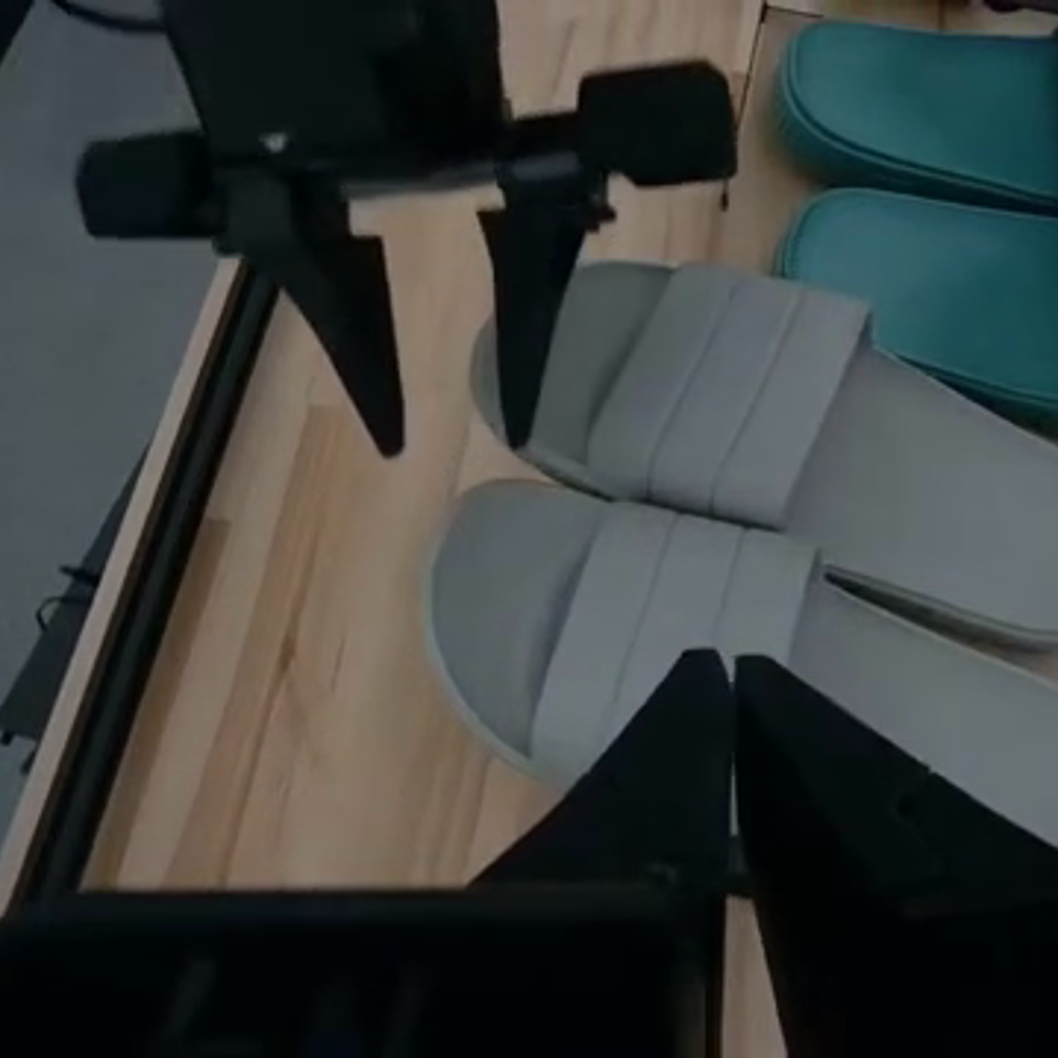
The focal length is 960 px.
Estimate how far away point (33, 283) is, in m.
1.523
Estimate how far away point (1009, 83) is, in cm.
42.4
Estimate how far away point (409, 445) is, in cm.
54.0
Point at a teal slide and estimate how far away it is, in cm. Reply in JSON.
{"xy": [1018, 121], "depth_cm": 41.7}
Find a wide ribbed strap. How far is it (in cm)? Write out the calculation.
Location: (703, 436)
Edges: (632, 352), (817, 434)
Size in the image = √((817 - 632)² + (434 - 352)²) = 202 px
Real size ≈ 7.2 cm
Depth = focal length · real size / size in the image = 960 · 7.2 / 202 = 34.2 cm
